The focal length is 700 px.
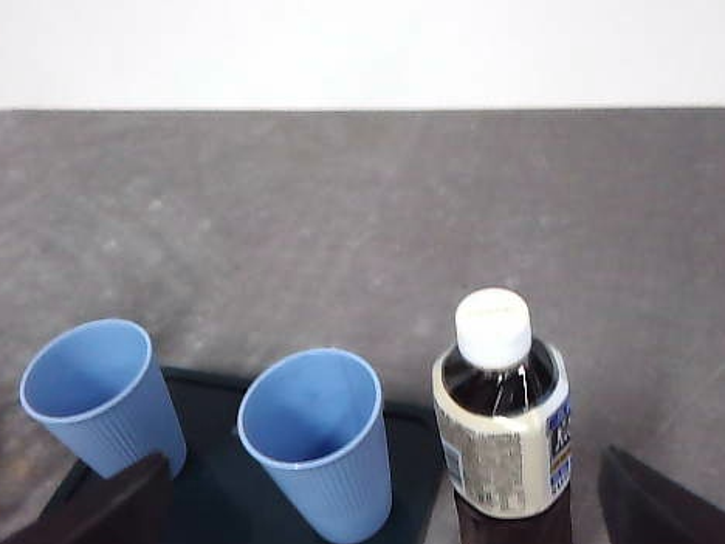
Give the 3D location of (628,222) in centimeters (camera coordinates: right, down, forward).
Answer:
(23.3, -4.3, 60.9)

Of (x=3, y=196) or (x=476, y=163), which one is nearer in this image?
(x=476, y=163)

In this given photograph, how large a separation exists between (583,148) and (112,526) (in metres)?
0.673

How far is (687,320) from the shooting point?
0.519 metres

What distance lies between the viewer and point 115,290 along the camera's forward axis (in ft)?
2.205

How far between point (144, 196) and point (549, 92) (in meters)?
0.455

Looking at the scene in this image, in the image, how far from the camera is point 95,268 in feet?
2.305

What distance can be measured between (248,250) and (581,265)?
0.311 m

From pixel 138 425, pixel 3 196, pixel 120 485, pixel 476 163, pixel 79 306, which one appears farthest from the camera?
pixel 3 196

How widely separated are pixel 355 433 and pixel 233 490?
0.106 metres

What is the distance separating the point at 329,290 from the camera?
2.024 feet

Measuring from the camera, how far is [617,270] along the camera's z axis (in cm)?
56.9

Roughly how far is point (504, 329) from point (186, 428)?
0.330 m

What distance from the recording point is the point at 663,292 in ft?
1.779

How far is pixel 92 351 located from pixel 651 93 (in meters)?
0.590

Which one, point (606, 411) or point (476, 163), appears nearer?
point (606, 411)

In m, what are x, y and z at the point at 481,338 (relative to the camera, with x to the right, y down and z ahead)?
(0.048, 0.027, 0.280)

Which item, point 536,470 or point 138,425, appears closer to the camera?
point 536,470

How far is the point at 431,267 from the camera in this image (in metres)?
0.615

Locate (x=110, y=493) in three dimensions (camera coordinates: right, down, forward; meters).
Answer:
(-0.037, 0.033, 0.103)

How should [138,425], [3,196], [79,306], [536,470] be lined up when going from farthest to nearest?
[3,196] > [79,306] > [138,425] > [536,470]

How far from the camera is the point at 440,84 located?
78.9 centimetres

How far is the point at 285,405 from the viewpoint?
42.8 cm
